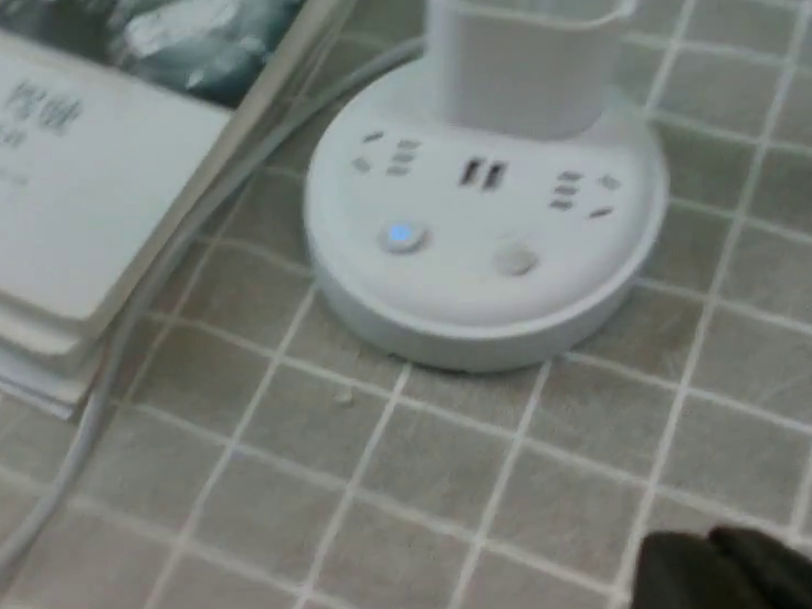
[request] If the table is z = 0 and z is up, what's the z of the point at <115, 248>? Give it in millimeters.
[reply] It's 38 mm up.
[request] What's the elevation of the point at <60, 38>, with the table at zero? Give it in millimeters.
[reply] It's 39 mm up.
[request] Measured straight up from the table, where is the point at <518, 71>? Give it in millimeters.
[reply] Its height is 67 mm.
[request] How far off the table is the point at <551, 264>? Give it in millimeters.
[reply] Its height is 32 mm.
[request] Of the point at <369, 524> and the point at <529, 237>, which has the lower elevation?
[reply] The point at <369, 524> is lower.
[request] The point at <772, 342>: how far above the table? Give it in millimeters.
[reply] It's 0 mm up.
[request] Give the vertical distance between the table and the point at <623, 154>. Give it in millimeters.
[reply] It's 32 mm up.
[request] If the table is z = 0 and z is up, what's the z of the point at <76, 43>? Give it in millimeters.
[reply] Its height is 39 mm.
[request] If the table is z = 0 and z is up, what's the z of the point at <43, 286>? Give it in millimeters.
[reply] Its height is 37 mm.
